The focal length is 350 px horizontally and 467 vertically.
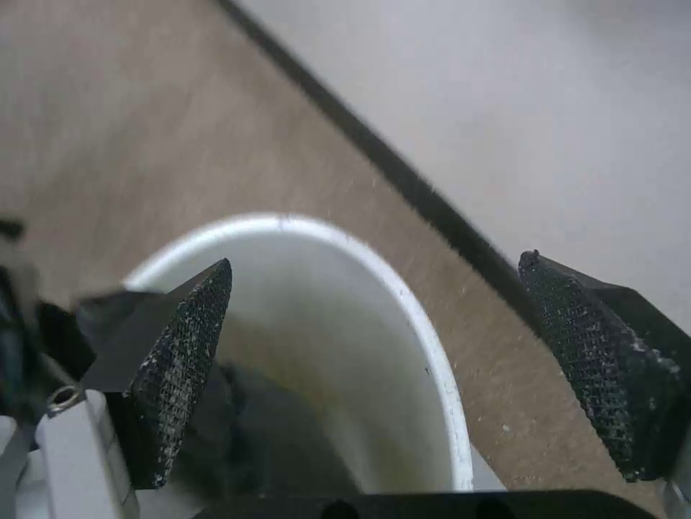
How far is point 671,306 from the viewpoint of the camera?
32.9cm

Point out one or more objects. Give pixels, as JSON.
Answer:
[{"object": "bin", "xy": [425, 338]}]

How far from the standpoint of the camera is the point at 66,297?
589mm
